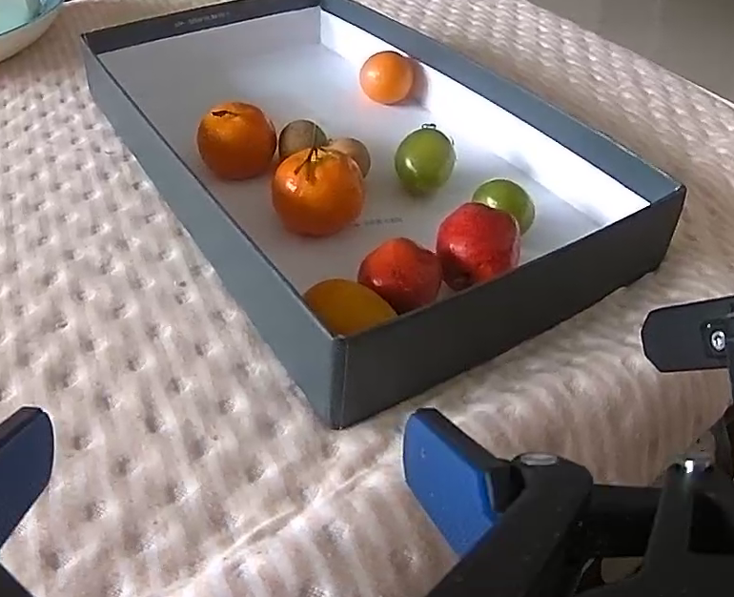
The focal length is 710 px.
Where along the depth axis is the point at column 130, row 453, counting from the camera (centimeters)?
21.4 cm.
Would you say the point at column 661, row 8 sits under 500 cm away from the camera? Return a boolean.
True
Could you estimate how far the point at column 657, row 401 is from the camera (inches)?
8.9 in.
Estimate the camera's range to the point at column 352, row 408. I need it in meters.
0.223 m.
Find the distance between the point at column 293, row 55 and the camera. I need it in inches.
18.0 in.
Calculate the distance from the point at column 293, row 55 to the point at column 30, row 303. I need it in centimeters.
26.9 cm.
